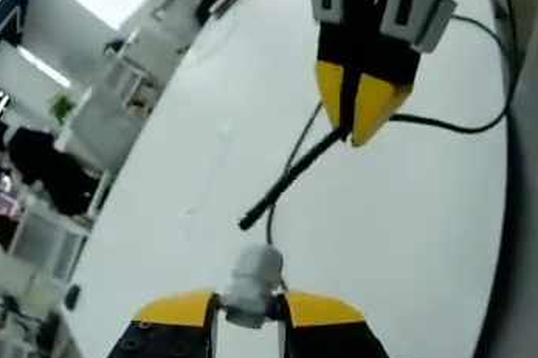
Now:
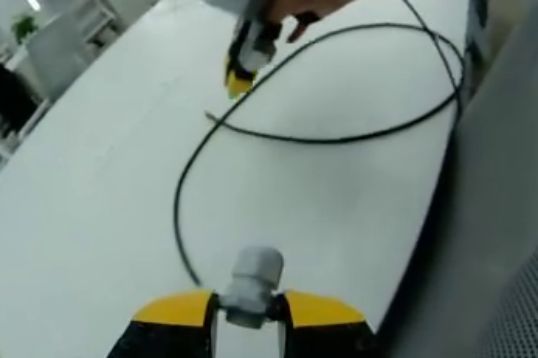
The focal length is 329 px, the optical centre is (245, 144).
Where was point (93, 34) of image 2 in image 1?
[131, 96]
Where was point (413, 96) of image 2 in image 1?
[463, 87]
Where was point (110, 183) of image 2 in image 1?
[200, 245]
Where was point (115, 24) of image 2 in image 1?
[149, 81]
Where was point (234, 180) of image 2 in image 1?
[321, 215]
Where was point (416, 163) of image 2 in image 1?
[484, 154]
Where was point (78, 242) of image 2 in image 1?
hidden
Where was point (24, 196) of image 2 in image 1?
[113, 273]
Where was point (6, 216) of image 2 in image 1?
[101, 295]
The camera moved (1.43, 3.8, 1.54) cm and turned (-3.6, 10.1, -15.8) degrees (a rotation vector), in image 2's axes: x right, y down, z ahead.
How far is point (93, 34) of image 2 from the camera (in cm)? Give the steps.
Same point in image 1: (131, 96)
Lens distortion: too large to triangulate
Estimated depth ≈ 281.0 cm
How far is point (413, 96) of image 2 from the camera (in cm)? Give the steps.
Same point in image 1: (463, 87)
Lens distortion: too large to triangulate
Estimated depth ≈ 41.9 cm
